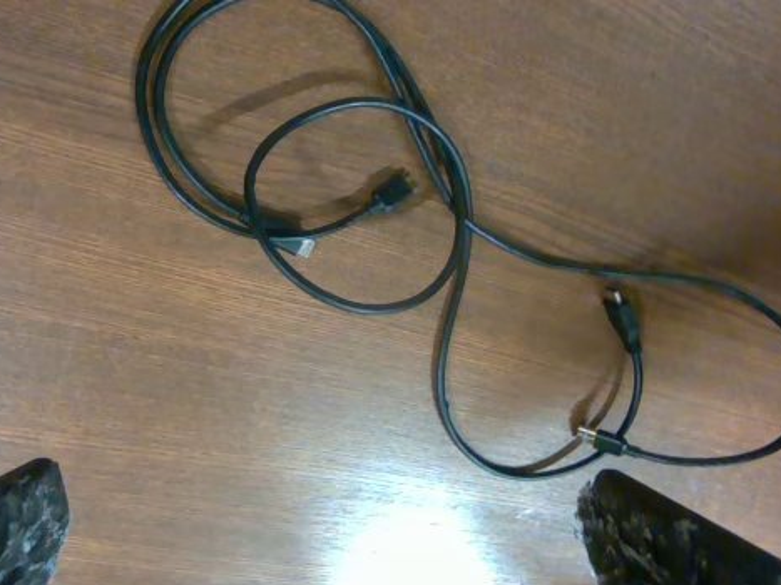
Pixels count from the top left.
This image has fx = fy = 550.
What lateral offset separates the small plug at (616, 306) from the gripper's fingertips? right by 19.5 cm
How much further along its pointing direction must the tool tip go to reach the level of the small plug at (616, 306)? 26.7 cm
